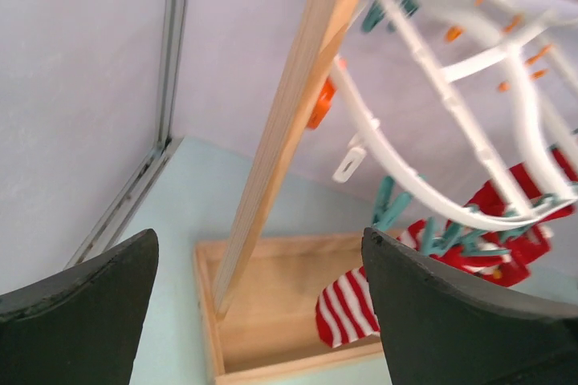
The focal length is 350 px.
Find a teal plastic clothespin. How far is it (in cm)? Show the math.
Position in the image: (388, 212)
Opposite edges: (377, 198), (400, 215)
Span in the image = √((400 - 377)² + (215 - 198)²) = 29 px
Real span ≈ 2.6 cm
Distance from the camera = focal length · real span / span in the image = 350 · 2.6 / 29 = 31.4 cm
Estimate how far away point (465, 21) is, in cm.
37.7
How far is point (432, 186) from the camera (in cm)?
81.7
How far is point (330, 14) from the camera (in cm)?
23.7
